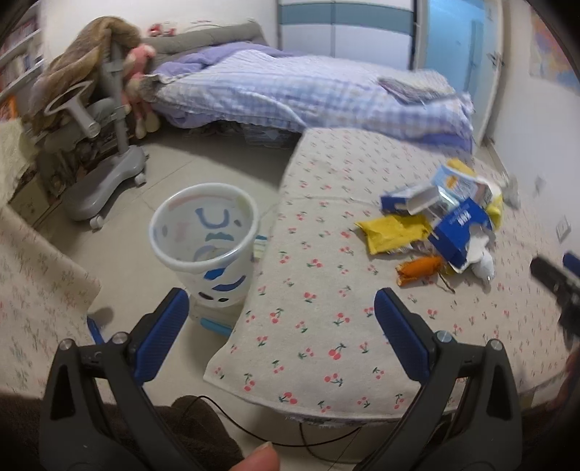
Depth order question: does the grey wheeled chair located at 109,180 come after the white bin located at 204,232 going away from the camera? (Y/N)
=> Y
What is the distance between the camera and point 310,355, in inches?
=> It's roughly 7.5 inches from the lens.
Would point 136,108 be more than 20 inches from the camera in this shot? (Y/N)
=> Y
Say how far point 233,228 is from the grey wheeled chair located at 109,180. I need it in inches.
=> Just about 33.6 inches.
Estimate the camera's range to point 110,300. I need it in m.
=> Estimated at 0.540 meters.
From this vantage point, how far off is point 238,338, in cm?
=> It's roughly 21.3 centimeters from the lens.
